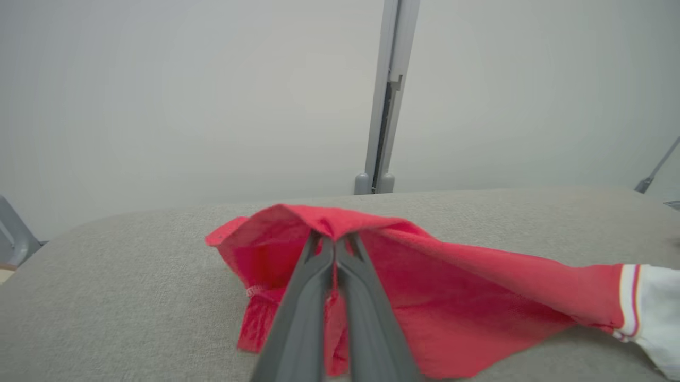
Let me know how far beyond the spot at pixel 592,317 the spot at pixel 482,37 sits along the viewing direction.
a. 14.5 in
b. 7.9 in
a
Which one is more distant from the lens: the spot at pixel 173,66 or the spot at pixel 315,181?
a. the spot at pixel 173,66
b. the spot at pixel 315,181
b
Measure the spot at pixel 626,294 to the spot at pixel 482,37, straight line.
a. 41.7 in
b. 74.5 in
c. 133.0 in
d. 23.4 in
d
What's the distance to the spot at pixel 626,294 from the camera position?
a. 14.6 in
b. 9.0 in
b
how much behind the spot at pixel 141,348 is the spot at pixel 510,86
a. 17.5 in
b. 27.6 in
a
